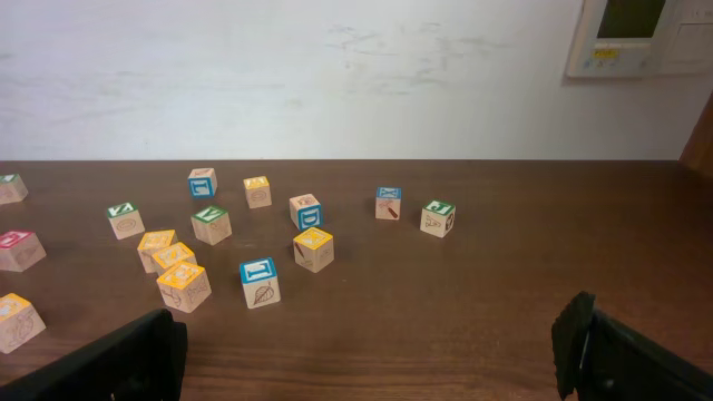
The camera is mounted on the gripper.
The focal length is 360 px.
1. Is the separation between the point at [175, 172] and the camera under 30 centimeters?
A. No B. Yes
A.
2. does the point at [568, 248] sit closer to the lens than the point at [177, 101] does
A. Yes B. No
A.
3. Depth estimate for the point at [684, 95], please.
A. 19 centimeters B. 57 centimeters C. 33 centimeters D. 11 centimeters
B.
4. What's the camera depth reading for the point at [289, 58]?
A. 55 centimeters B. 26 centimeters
A.
